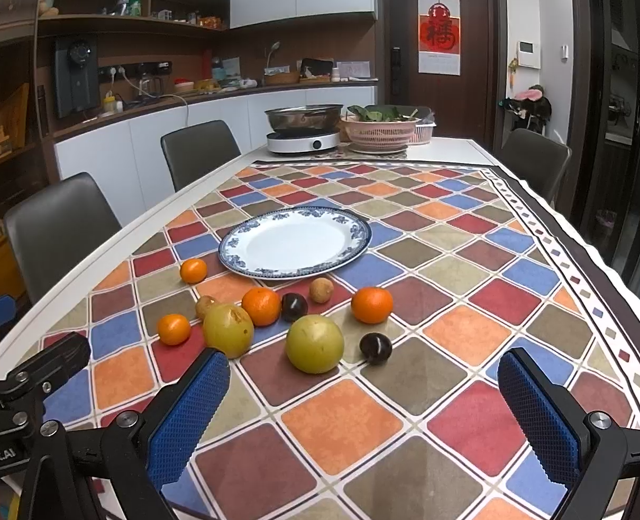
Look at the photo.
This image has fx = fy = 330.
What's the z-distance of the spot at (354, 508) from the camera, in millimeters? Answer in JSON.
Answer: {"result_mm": 160}
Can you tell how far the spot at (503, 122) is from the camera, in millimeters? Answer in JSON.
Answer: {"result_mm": 2004}
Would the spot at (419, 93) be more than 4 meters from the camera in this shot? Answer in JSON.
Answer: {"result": false}
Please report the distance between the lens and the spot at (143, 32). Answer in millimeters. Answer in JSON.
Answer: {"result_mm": 1367}
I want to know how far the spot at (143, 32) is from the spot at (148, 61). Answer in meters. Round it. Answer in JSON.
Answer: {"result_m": 0.20}
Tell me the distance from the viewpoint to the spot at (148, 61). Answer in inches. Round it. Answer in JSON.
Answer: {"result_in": 60}
